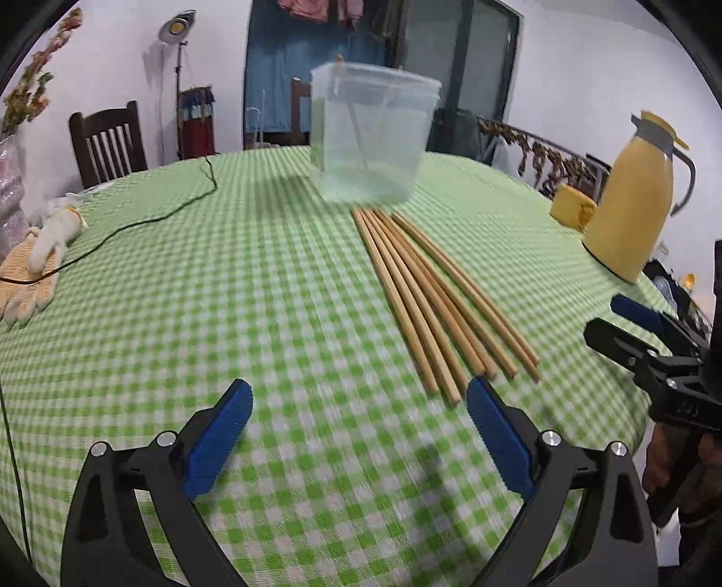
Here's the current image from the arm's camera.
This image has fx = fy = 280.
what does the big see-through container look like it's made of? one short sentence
It looks like it's made of clear plastic.
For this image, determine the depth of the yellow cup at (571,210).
0.422m
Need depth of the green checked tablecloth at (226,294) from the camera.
0.188m
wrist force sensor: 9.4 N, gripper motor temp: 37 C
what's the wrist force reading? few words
9.4 N
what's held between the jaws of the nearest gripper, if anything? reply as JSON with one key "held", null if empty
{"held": null}
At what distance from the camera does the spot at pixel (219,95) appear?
1.219m
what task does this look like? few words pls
putting sticks into the clear bin
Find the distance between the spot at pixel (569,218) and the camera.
0.431m
